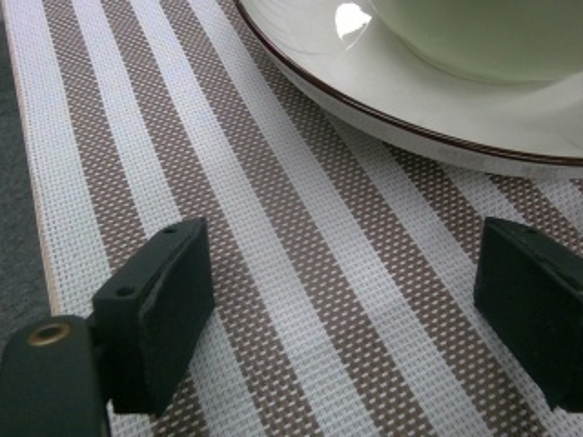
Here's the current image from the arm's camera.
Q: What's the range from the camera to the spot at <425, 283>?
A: 10.6 centimetres.
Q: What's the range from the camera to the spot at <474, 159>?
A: 9.2 centimetres.
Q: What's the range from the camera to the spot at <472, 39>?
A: 10.3 centimetres.
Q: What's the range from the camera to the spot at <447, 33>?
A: 10.5 centimetres.
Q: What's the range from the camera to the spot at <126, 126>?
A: 13.6 centimetres.
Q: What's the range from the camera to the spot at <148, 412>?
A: 6.5 centimetres.
